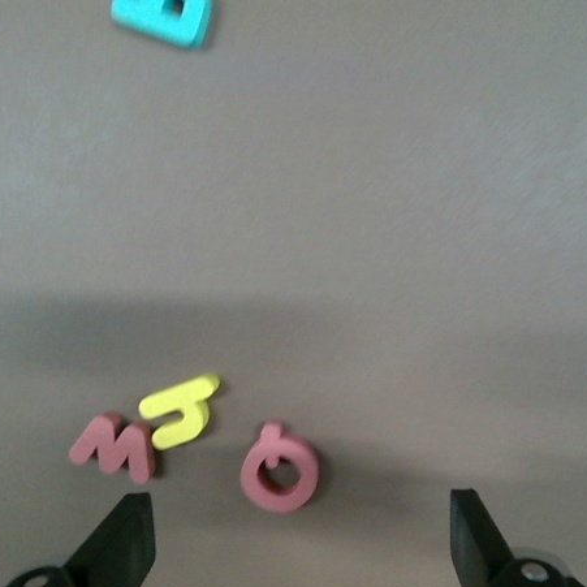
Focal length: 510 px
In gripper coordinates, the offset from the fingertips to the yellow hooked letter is 4.5 cm left, 1.2 cm up and 4.7 cm forward.
